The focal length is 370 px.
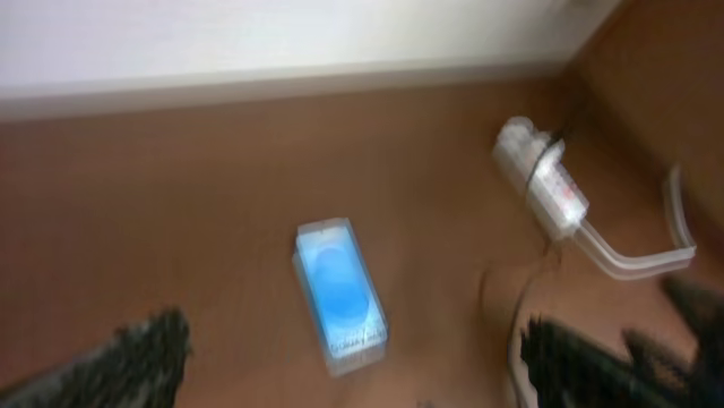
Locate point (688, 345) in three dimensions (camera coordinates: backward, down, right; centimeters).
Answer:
(-57.2, 22.0, 51.3)

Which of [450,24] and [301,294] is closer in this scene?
[301,294]

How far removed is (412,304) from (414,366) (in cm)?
7.5

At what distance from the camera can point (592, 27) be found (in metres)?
0.855

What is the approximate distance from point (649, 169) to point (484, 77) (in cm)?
41.6

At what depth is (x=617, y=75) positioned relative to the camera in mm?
861

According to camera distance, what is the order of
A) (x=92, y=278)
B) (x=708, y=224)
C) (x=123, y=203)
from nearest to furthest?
(x=92, y=278) → (x=123, y=203) → (x=708, y=224)

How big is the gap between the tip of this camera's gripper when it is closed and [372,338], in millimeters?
357

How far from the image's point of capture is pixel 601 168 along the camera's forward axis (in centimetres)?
74.8

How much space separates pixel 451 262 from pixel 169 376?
473mm

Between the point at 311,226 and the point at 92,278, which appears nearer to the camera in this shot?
the point at 92,278

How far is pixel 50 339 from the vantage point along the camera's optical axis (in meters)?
0.349

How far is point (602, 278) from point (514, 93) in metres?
0.425

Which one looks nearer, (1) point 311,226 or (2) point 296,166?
(1) point 311,226

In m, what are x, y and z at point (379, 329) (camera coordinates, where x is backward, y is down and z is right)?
(-0.439, 0.148, 0.021)

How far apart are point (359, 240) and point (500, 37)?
55.2 cm

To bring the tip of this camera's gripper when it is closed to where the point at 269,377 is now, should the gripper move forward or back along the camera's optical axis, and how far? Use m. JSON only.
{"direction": "forward", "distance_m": 0.290}

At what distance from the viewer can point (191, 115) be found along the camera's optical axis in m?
0.531

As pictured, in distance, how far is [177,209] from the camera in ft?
1.485

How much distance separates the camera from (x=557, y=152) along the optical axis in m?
0.636

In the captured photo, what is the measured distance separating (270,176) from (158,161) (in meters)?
0.144

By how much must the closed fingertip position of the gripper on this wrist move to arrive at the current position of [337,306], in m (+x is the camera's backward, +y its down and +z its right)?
(-0.342, 0.087, -0.028)

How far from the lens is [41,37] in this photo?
1.380ft

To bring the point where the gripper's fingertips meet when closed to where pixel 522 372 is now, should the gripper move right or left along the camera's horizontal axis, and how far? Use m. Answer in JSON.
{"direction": "right", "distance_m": 0.206}

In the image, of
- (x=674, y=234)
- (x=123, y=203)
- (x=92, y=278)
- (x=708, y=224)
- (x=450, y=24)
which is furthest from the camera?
(x=708, y=224)

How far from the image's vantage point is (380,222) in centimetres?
52.7

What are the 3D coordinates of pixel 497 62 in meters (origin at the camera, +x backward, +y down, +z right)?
(-0.826, -0.320, 0.305)
